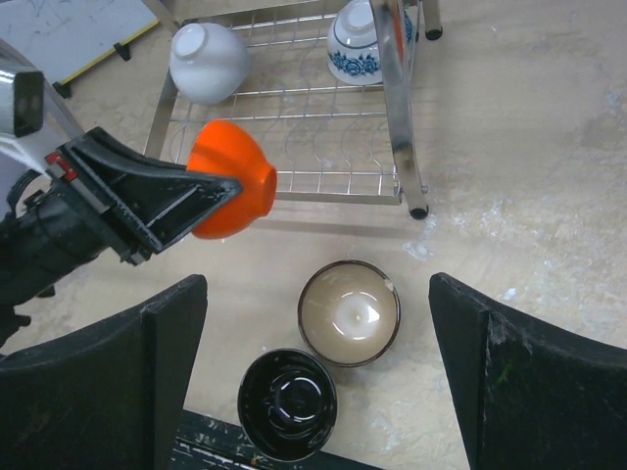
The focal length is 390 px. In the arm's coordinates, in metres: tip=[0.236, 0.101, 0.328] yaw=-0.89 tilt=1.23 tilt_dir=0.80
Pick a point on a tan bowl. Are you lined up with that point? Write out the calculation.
Tan bowl: pixel (349, 305)
Where the gripper would land if it went straight down: (408, 335)
Offset right in the picture: about -0.065 m
Offset up in the picture: about 0.036 m
Picture right, in the arm's axes = (cos(yaw), sin(yaw)) = (cos(-0.89), sin(-0.89)) = (0.629, -0.777)
Picture up, in the arm's axes = (-sin(yaw), cos(yaw)) = (0.777, 0.629)
Move = offset right * picture right + offset up * picture up = -0.065 * (0.629, -0.777) + 0.036 * (0.777, 0.629) = (-0.013, 0.073) m
New position = tip + move = (0.236, 0.101) + (-0.013, 0.073) = (0.223, 0.174) m
Length of the move = sqrt((-0.013)^2 + 0.073^2) = 0.074 m
Lined up (within 0.02 m)? 0.074 >= 0.02, so no
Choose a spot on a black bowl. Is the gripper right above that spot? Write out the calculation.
Black bowl: pixel (286, 399)
Where the gripper would land if it went straight down: (408, 335)
Offset right in the picture: about -0.141 m
Offset up in the picture: about -0.068 m
Picture right, in the arm's axes = (cos(yaw), sin(yaw)) = (cos(-0.89), sin(-0.89)) = (0.629, -0.777)
Picture up, in the arm's axes = (-sin(yaw), cos(yaw)) = (0.777, 0.629)
Move = offset right * picture right + offset up * picture up = -0.141 * (0.629, -0.777) + (-0.068) * (0.777, 0.629) = (-0.142, 0.067) m
New position = tip + move = (0.236, 0.101) + (-0.142, 0.067) = (0.094, 0.168) m
Length of the move = sqrt((-0.142)^2 + 0.067^2) = 0.157 m
Lined up (within 0.02 m)? 0.157 >= 0.02, so no
